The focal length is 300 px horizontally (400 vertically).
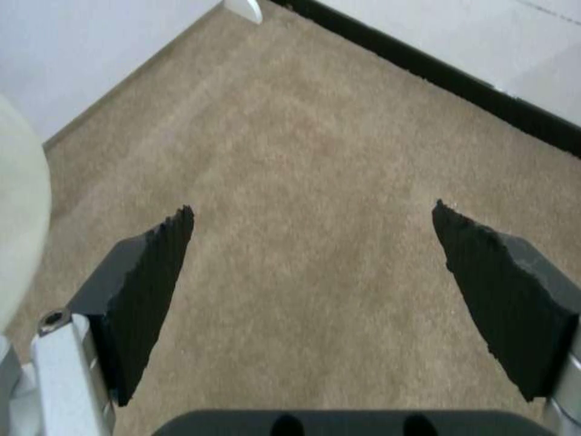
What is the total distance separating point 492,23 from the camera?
687 mm

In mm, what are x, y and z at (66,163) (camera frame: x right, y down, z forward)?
(-485, -86, 642)

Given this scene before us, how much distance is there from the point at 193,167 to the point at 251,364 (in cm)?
34.5

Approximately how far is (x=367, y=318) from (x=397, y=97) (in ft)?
1.60

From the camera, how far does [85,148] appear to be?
2.165ft

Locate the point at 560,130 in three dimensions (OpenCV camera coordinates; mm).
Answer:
(658, -156, 712)

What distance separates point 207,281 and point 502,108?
789 mm

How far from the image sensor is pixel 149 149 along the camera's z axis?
26.27 inches

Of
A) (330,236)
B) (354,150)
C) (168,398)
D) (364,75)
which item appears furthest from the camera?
(364,75)

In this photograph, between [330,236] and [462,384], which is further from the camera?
[330,236]

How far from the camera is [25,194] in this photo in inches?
10.21

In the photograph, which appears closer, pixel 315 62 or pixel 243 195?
pixel 243 195

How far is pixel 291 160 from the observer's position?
67.3 centimetres

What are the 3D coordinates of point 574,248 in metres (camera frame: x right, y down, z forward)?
(0.587, 0.050, 0.604)

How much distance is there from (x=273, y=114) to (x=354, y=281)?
0.38m

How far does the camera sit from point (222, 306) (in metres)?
0.52

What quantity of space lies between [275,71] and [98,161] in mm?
465

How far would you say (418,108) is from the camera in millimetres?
774

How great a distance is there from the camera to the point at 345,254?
0.57 metres

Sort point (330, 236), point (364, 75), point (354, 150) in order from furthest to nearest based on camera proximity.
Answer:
point (364, 75) > point (354, 150) > point (330, 236)

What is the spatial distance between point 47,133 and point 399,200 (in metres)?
0.77

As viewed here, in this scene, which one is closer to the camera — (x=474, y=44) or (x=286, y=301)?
(x=286, y=301)

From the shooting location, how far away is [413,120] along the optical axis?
2.468 feet
